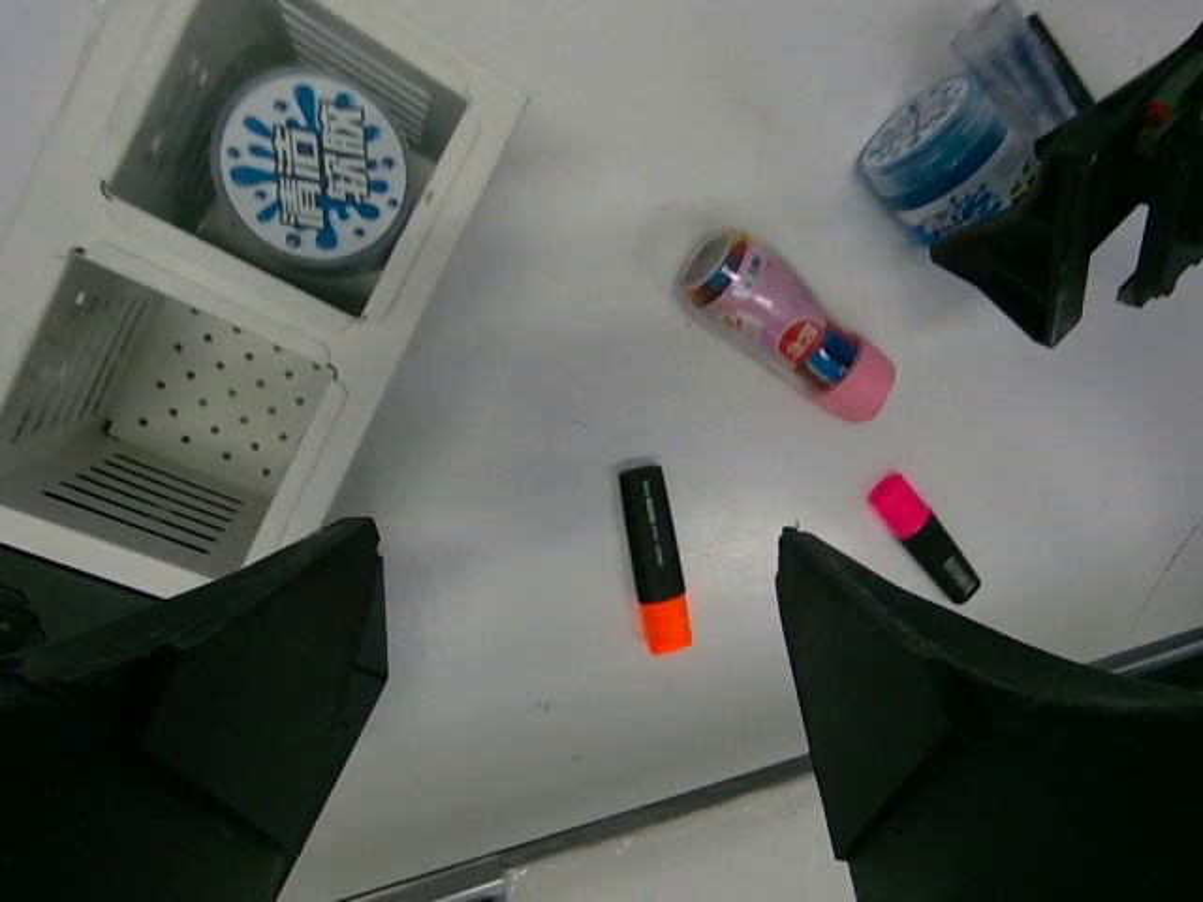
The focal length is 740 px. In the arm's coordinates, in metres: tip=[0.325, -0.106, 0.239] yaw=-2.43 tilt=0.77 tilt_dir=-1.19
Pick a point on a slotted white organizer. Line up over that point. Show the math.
Slotted white organizer: at (190, 395)
Spot straight below the gripper: (452, 419)
Gap right in the image: about -0.110 m
Gap up in the image: about 0.016 m
Image right, in the arm's axes = (cos(yaw), sin(yaw)) = (cos(-2.43), sin(-2.43)) = (-0.757, -0.653)
Image up, in the arm's axes = (-sin(yaw), cos(yaw)) = (0.653, -0.757)
Move = gap right * image right + gap up * image up = -0.110 * (-0.757, -0.653) + 0.016 * (0.653, -0.757) = (0.094, 0.060) m
Goal = tip + move = (0.325, -0.106) + (0.094, 0.060) = (0.419, -0.046) m
Length of the move = sqrt(0.094^2 + 0.060^2) = 0.112 m
Lined up to begin with (within 0.02 m)? 0.112 >= 0.02, so no
